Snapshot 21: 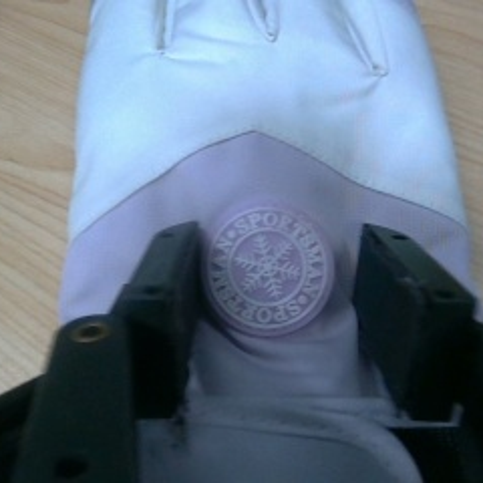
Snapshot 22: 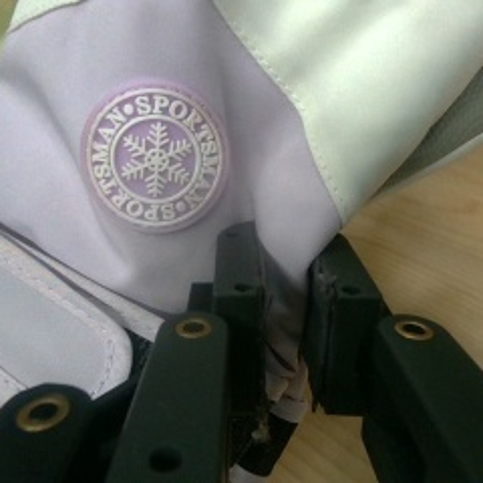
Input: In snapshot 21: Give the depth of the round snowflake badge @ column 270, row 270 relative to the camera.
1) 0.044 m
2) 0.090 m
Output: 2)
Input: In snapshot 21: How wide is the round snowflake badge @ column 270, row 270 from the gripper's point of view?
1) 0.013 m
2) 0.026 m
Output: 2)
